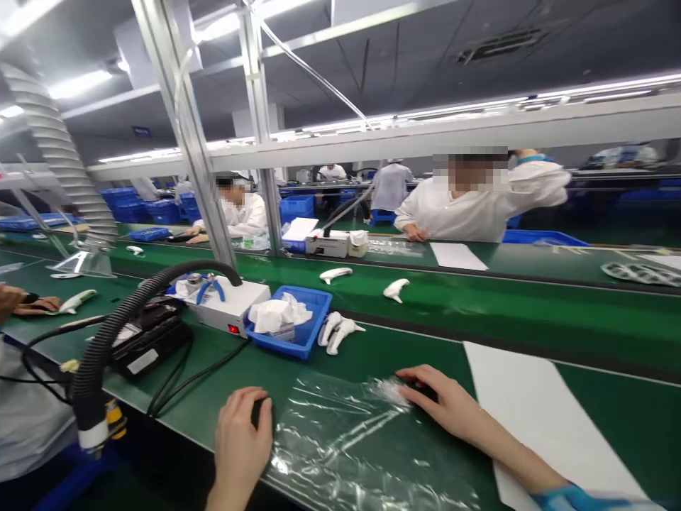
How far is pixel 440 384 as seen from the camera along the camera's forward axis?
1.258 ft

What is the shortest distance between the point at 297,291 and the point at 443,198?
2.883ft

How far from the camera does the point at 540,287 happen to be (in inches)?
39.83

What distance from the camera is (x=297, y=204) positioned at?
10.841 ft

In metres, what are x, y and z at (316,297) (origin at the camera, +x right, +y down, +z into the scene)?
(-0.067, 0.142, 0.582)

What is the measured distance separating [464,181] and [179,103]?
102.1cm

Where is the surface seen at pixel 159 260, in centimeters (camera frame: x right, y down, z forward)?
(-91.7, 3.7, 91.8)

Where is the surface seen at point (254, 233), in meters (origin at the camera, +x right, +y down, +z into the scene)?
(-0.416, -0.140, 1.011)

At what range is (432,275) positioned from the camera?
49.72 inches

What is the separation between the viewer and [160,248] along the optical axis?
0.94 metres

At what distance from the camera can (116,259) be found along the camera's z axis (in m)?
0.84

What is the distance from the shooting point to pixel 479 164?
990 mm

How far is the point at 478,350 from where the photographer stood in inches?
20.74

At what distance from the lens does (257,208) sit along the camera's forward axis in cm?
125.0
